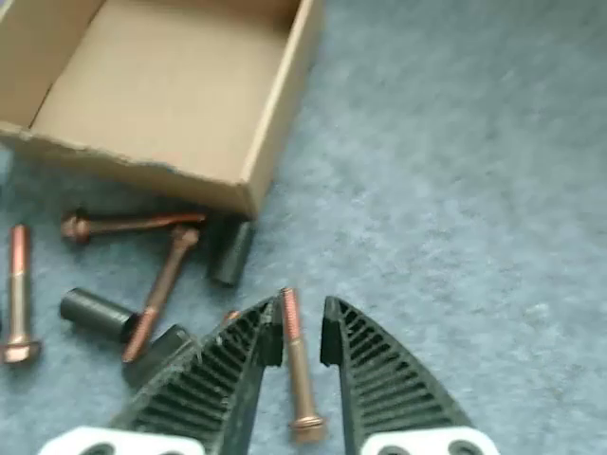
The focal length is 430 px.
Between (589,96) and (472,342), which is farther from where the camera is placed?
(589,96)

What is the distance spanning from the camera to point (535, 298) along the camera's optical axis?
235 millimetres

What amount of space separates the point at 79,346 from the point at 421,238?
191 mm

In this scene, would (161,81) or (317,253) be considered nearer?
(317,253)

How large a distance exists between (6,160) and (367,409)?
26.4cm

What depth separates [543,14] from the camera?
30.4 centimetres

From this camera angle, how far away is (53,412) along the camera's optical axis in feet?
0.69

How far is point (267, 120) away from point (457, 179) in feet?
0.40

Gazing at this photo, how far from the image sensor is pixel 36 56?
0.24 meters

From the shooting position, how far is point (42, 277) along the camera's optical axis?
229 mm

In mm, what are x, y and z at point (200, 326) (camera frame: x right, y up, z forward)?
(-60, -52, 224)

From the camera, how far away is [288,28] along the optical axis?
28.7 cm

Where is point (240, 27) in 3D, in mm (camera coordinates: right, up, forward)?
(-50, 133, 285)

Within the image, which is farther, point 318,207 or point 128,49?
point 128,49

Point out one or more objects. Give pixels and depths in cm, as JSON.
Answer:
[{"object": "coppery bolt", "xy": [301, 389], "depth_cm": 20.9}]

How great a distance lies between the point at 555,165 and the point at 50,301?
0.30m

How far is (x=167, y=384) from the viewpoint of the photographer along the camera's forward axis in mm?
87

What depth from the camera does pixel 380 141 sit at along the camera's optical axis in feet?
0.86
